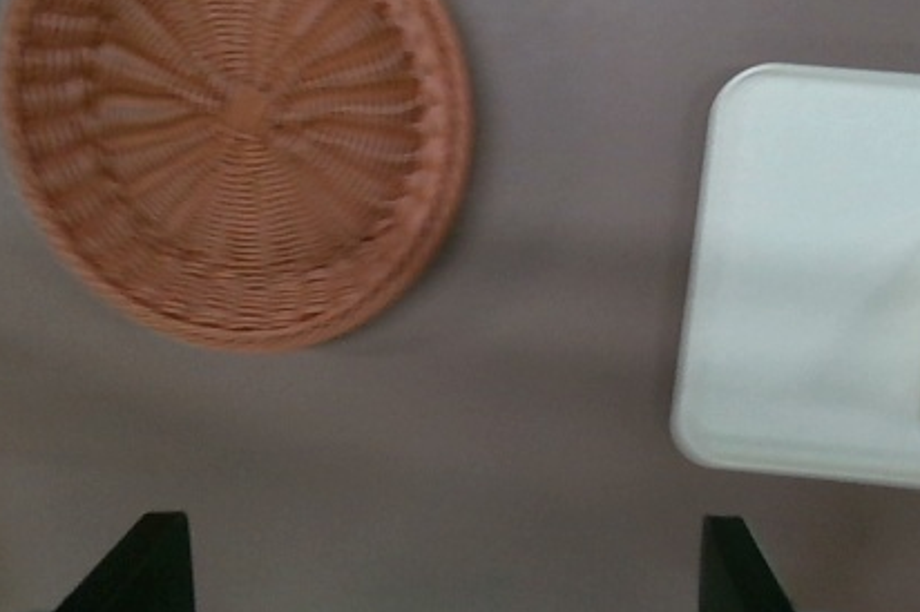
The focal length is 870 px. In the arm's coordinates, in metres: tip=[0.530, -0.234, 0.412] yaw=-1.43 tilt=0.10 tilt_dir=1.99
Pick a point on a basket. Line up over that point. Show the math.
Basket: pixel (235, 97)
Going straight down, the gripper lands at: (555, 208)
Offset right in the picture ≈ -0.204 m
Offset up in the picture ≈ 0.073 m
Picture right, in the arm's axes = (cos(yaw), sin(yaw)) = (cos(-1.43), sin(-1.43)) = (0.140, -0.990)
Picture up, in the arm's axes = (-sin(yaw), cos(yaw)) = (0.990, 0.140)
Move = offset right × picture right + offset up × picture up = -0.204 × (0.140, -0.990) + 0.073 × (0.990, 0.140) = (0.044, 0.212) m
New position = tip + move = (0.530, -0.234) + (0.044, 0.212) = (0.574, -0.022) m
Distance to move = √(0.044² + 0.212²) = 0.217 m
Lined up already (within 0.02 m)? 0.217 ≥ 0.02, so no
